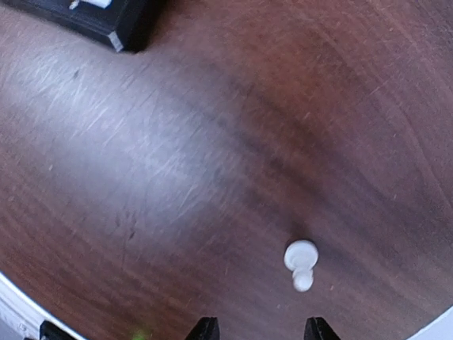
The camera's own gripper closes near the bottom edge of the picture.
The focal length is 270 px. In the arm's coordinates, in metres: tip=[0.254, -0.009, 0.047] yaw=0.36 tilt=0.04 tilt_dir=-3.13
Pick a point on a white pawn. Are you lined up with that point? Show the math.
White pawn: at (302, 254)
Going straight down, the gripper lands at: (264, 262)
Error right in the picture ≈ 0.018 m
Error up in the picture ≈ 0.009 m
Picture right, in the arm's axes = (cos(yaw), sin(yaw)) = (cos(0.36), sin(0.36)) = (0.936, 0.352)
Picture up, in the arm's axes = (-sin(yaw), cos(yaw)) = (-0.352, 0.936)
Move = error right × picture right + error up × picture up = 0.018 × (0.936, 0.352) + 0.009 × (-0.352, 0.936) = (0.014, 0.015) m
Goal = tip + move = (0.254, -0.009) + (0.014, 0.015) = (0.268, 0.006) m
Distance to move = √(0.014² + 0.015²) = 0.021 m
Lined up (within 0.02 m)? 0.021 ≥ 0.02, so no
